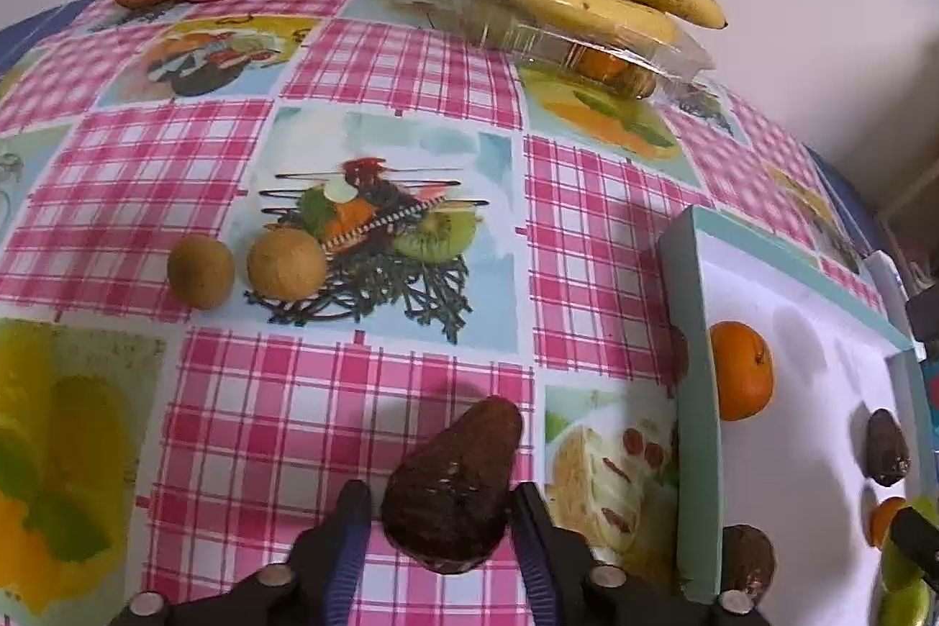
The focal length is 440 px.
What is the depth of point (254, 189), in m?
0.16
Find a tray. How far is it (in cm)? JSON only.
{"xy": [692, 445], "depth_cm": 14.0}
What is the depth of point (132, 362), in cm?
12.7
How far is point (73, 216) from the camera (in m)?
0.14
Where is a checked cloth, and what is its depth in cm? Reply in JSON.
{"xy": [314, 388], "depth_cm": 13.7}
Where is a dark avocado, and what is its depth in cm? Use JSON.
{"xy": [455, 492], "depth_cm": 10.4}
